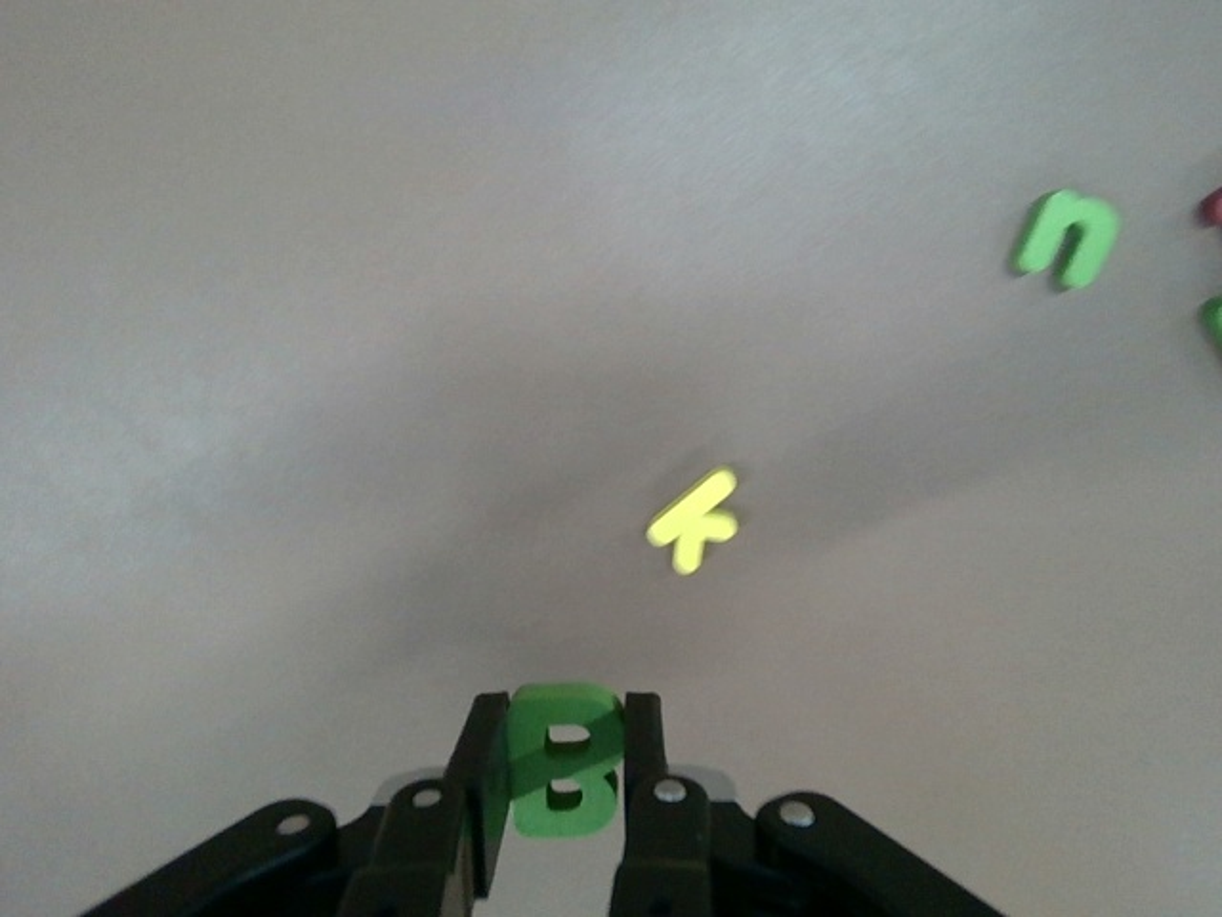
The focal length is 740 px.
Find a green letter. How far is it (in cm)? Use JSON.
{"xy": [1075, 220], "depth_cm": 21.5}
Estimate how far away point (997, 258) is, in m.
0.23
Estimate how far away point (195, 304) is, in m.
0.24
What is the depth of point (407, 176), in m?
0.23
